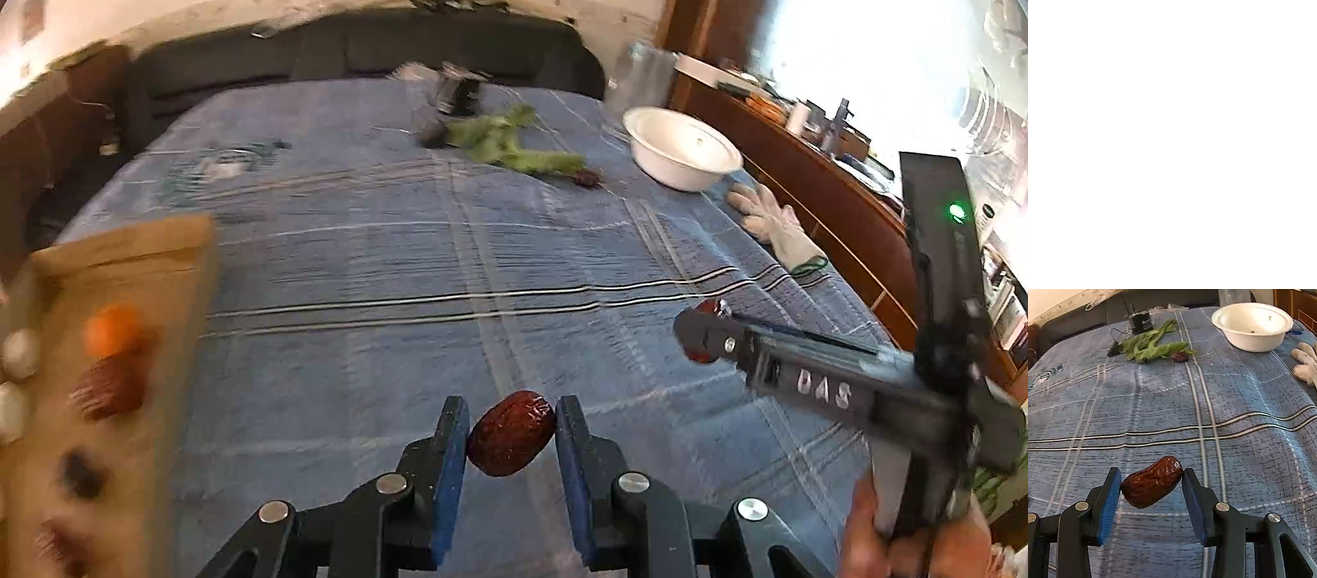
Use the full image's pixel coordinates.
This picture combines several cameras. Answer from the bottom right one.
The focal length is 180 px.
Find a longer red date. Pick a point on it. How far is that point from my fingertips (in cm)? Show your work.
Where the fingertips would meet: pixel (1151, 474), depth: about 12.9 cm
Longer red date: pixel (1152, 482), depth: about 10.7 cm
Forward = object depth - fingertip depth = 10.7 - 12.9 = -2.2 cm
Right of the fingertips: about 0.0 cm
Down from the fingertips: about -0.2 cm
Total distance = sqrt(forward^2 + right^2 + down^2) = sqrt((-2.2)^2 + 0.0^2 + (-0.2)^2) = 2.2 cm
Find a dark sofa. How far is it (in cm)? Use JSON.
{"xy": [1095, 312], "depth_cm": 114.4}
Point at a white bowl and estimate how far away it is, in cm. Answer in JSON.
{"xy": [1252, 325], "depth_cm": 27.3}
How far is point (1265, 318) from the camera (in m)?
0.250
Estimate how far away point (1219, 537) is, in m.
0.062
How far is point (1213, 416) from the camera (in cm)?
18.1
